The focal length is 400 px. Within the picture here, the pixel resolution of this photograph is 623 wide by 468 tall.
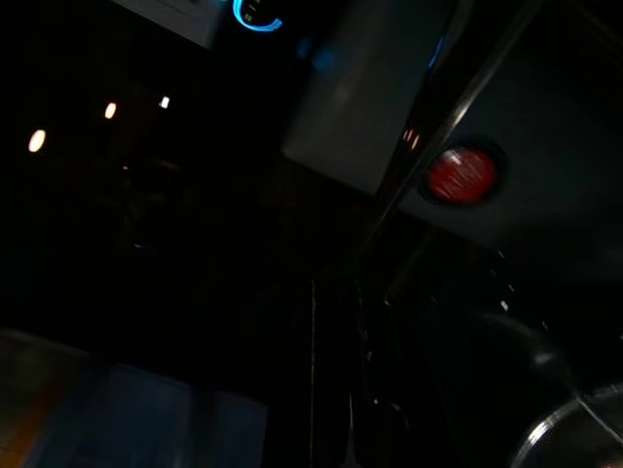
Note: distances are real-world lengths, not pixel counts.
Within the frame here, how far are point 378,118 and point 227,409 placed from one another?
31.5cm

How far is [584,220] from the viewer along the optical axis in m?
0.24

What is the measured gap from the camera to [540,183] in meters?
0.22

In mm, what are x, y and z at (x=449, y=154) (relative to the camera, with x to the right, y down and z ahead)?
(72, -42, 214)

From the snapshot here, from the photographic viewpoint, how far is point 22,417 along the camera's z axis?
0.29 m

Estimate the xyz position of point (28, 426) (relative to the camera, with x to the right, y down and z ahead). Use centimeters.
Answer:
(-20.7, 14.0, 28.6)

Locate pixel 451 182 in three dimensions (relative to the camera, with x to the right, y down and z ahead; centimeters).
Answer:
(7.6, -2.8, 22.3)

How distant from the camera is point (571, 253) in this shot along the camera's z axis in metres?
0.26

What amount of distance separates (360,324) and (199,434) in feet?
1.08

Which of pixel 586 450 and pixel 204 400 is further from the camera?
pixel 204 400

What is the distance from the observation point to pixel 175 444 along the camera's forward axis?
13.08 inches

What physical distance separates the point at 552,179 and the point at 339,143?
0.12 metres

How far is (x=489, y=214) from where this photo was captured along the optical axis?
0.770 ft

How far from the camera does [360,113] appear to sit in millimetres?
208

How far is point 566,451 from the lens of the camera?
269mm

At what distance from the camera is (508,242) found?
0.830ft

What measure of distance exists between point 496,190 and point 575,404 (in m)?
0.17

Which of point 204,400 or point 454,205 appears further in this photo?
point 204,400

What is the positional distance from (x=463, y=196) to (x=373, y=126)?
0.07m

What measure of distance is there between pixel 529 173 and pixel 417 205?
6.3 cm
